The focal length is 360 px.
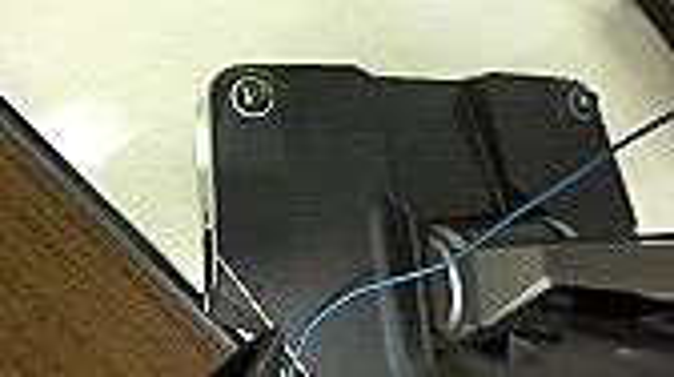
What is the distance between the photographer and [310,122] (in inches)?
18.28

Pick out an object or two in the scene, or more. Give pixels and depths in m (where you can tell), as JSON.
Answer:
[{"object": "pale floor", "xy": [122, 90]}, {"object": "brown wood-look floor", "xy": [70, 270], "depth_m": 0.685}]

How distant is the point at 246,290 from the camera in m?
0.393

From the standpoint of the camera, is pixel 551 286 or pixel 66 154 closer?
pixel 551 286

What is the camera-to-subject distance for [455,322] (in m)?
0.389

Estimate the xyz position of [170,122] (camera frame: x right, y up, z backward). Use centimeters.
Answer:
(-32.2, 12.9, -70.6)

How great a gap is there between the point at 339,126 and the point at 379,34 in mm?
510

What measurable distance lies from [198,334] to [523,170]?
0.603 metres

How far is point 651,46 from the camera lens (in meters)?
1.143

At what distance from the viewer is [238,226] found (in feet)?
1.365

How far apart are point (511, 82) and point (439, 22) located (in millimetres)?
416

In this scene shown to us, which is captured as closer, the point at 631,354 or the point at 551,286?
the point at 631,354

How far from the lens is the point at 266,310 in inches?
15.57

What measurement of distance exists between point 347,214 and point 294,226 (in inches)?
2.51

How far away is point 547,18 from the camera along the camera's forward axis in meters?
1.030

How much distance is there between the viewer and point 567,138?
59.9cm

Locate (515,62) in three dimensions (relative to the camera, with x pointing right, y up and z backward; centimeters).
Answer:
(48.0, 34.0, -97.7)

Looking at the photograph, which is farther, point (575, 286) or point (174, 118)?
point (174, 118)
